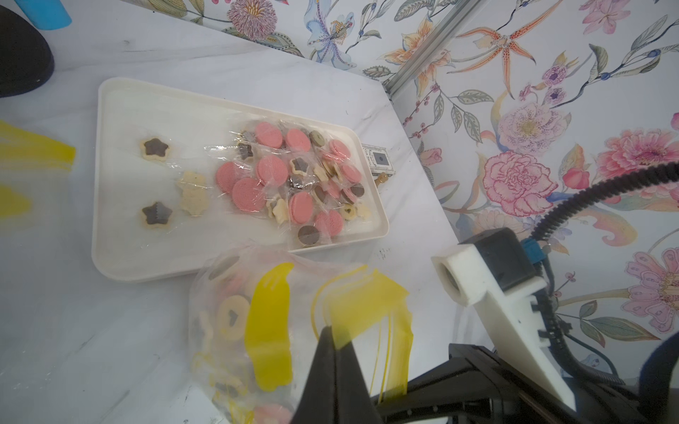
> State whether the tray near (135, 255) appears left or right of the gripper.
Hmm, left.
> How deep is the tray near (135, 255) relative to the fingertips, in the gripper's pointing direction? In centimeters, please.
12.5 cm.
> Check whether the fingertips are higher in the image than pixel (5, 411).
Yes.
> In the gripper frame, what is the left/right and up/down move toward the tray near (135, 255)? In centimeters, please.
Go 19.7 cm left and 5.7 cm down.
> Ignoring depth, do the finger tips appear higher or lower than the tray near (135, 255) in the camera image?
The finger tips are lower in the camera image.
